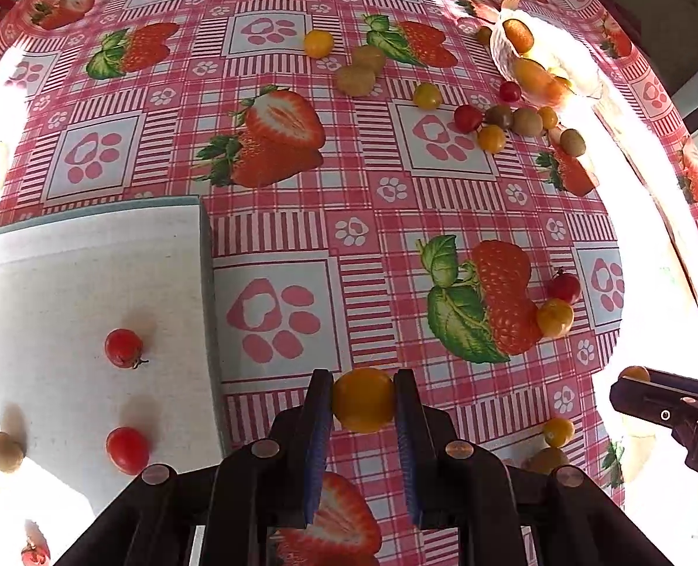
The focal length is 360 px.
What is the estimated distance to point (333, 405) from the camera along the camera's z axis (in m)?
0.116

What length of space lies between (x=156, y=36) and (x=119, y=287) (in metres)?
0.233

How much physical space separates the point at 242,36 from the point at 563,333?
0.329 metres

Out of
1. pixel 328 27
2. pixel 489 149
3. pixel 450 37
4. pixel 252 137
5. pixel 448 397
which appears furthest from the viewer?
pixel 450 37

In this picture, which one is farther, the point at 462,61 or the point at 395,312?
the point at 462,61

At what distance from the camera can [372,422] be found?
11.3cm

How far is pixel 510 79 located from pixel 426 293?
224mm

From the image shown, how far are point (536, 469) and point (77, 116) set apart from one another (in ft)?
1.307

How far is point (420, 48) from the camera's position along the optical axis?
0.272 metres

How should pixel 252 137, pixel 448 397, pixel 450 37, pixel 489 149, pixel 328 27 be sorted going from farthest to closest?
pixel 450 37
pixel 328 27
pixel 489 149
pixel 252 137
pixel 448 397

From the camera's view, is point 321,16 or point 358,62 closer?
point 358,62

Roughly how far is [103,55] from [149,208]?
0.695 ft

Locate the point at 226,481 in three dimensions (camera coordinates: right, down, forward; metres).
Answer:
(-0.026, 0.041, 0.064)

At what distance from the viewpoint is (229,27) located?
24.4 centimetres

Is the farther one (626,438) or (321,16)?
(321,16)

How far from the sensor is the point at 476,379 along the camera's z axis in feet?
0.632

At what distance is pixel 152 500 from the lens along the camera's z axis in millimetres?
58

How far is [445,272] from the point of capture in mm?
208

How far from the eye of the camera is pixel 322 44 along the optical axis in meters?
0.231

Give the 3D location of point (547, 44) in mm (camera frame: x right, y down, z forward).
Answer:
(210, -259, 282)

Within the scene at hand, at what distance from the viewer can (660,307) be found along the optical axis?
0.241 metres

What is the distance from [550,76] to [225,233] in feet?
0.918

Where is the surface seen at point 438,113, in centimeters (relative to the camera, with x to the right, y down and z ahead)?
(6.8, -13.0, 24.9)
